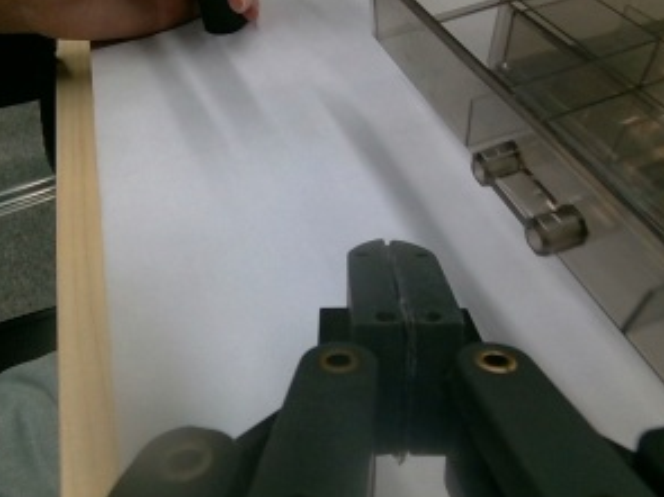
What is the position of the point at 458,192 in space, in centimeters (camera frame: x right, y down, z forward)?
(4.9, -2.2, 18.8)

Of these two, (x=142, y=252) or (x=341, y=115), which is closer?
(x=142, y=252)

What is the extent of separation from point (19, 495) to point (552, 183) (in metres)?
0.271

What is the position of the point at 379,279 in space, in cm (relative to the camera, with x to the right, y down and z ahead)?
(0.9, 0.6, 9.2)

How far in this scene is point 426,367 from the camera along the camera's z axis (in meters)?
0.077

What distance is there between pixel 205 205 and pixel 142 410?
0.270 feet

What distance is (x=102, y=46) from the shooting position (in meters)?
0.283

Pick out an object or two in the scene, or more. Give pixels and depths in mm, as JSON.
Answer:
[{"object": "small handle", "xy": [530, 201], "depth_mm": 123}]

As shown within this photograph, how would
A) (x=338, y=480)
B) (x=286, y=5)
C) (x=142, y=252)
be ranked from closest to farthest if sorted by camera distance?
(x=338, y=480)
(x=142, y=252)
(x=286, y=5)

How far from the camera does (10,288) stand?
3.367 ft

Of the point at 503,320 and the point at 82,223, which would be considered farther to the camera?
the point at 82,223

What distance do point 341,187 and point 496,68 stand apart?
0.333 feet

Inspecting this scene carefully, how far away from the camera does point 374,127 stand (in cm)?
21.7

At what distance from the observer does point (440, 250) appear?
171mm

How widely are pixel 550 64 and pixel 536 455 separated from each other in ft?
0.625

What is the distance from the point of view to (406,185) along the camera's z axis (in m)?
0.193

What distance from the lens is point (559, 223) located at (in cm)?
11.0

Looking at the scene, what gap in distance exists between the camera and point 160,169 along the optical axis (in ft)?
0.689
